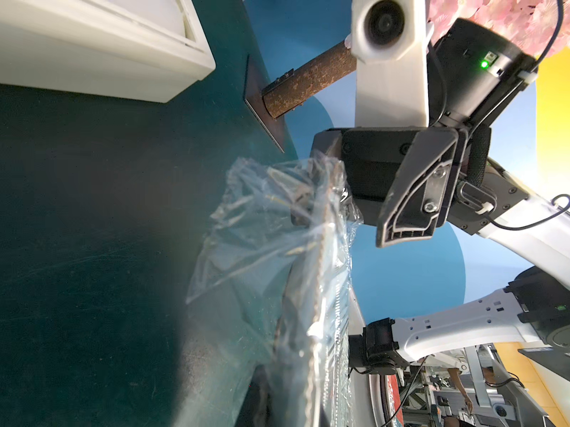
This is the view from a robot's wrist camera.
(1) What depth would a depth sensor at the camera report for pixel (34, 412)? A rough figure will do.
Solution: 126 mm
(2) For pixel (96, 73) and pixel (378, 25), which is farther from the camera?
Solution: pixel (96, 73)
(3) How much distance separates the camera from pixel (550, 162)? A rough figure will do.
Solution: 545 mm
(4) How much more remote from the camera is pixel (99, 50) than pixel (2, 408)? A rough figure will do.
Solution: 34 mm
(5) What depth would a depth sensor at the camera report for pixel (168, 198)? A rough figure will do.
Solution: 239 mm
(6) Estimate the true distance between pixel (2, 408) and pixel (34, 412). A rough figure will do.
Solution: 15 mm
